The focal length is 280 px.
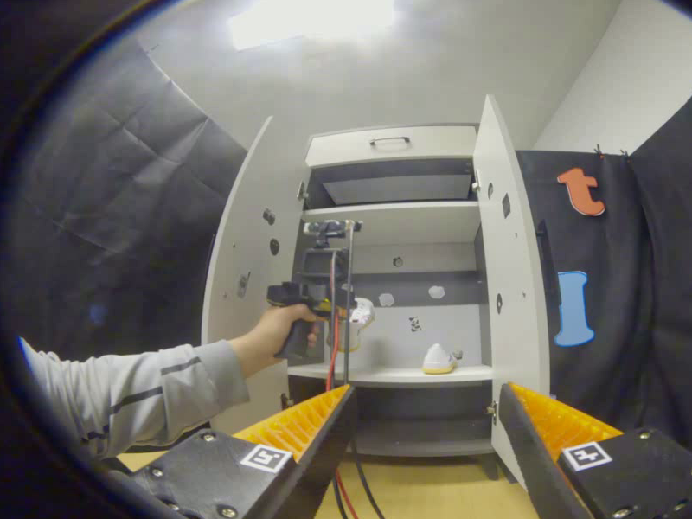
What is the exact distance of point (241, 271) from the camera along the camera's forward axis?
47.5cm

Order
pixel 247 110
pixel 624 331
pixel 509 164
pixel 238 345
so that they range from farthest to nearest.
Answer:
pixel 247 110
pixel 624 331
pixel 509 164
pixel 238 345

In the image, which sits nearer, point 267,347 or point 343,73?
point 267,347

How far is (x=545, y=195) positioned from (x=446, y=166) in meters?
0.55

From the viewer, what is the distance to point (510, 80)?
56.89 inches

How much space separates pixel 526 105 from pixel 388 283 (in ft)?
7.15

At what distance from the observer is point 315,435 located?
0.307 ft

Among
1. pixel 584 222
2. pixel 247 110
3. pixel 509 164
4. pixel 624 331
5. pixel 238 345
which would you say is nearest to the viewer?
pixel 238 345

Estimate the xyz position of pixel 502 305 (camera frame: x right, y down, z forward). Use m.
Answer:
(0.275, 0.094, 0.430)

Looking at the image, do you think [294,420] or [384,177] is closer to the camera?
[294,420]

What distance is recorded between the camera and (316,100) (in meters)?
2.01

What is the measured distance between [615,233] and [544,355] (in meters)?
0.99

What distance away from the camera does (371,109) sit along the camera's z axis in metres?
2.07

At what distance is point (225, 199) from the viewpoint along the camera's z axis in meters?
0.82

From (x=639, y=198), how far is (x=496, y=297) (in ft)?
3.55

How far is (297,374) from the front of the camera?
58.6cm

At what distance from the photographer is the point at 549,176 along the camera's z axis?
92.8 centimetres

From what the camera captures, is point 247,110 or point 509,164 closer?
point 509,164

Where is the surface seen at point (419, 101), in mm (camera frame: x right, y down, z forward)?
(495, -1494, 1900)

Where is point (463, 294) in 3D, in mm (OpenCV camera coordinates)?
(368, 127, 813)

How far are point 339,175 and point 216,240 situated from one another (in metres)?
0.53

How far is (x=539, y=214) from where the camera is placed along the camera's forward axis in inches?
35.27

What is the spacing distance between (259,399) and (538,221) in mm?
1130
